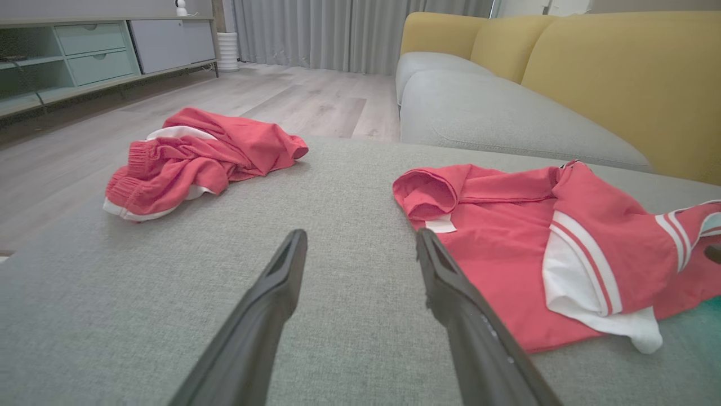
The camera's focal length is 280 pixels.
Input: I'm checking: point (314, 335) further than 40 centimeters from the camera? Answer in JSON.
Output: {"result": false}
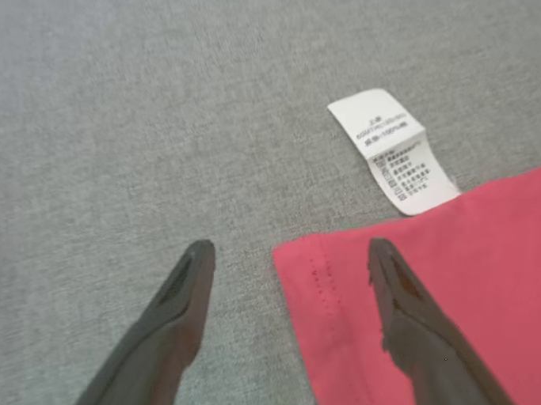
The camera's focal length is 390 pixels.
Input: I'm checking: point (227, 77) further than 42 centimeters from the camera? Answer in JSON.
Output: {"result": false}
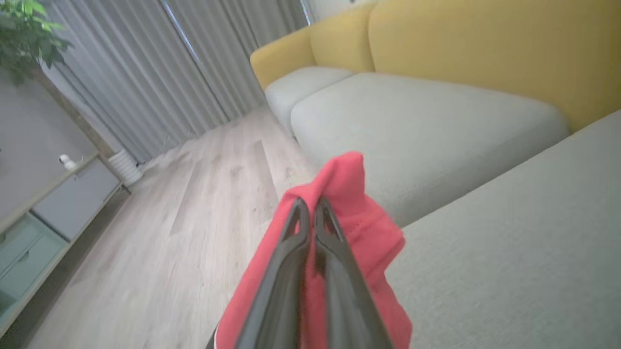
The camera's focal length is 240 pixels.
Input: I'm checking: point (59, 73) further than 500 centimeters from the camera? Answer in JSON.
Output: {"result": false}
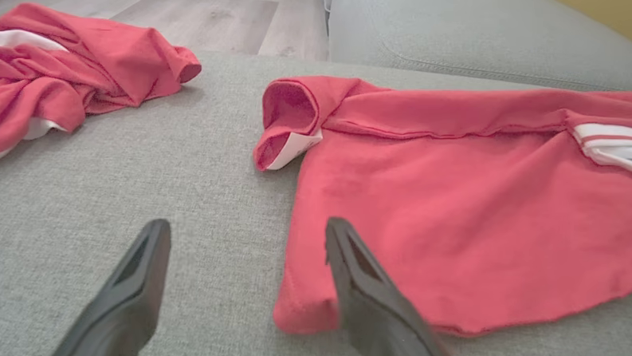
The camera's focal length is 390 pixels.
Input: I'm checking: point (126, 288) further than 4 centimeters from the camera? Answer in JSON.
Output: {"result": true}
